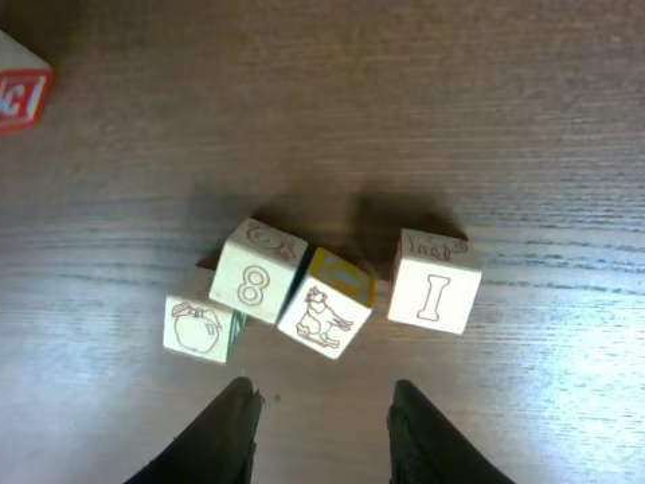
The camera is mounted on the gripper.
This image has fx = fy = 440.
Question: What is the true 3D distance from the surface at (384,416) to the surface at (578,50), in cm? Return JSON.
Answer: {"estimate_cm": 18.9}

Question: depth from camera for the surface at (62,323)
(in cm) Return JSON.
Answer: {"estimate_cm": 24.2}

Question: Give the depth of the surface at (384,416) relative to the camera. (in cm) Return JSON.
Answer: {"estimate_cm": 23.3}

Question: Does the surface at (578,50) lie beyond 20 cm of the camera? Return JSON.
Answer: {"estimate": false}

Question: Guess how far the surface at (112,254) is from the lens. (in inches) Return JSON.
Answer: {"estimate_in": 8.7}

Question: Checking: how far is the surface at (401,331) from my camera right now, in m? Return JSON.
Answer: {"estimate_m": 0.213}

